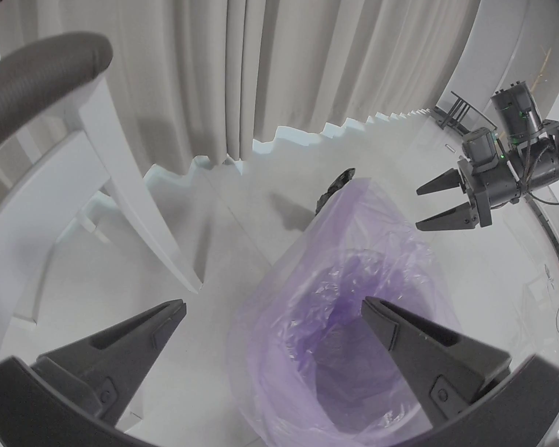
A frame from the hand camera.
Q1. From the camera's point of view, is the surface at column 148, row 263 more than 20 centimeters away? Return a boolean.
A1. true

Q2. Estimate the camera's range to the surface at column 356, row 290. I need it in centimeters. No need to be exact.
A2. ~25 centimeters

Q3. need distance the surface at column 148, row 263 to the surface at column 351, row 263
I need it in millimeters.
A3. ~450 millimeters

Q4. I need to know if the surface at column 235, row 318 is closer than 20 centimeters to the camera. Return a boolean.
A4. false

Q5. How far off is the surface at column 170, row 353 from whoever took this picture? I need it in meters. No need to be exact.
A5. ~0.31 meters

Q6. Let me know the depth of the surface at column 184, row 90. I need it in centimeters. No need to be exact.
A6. ~40 centimeters

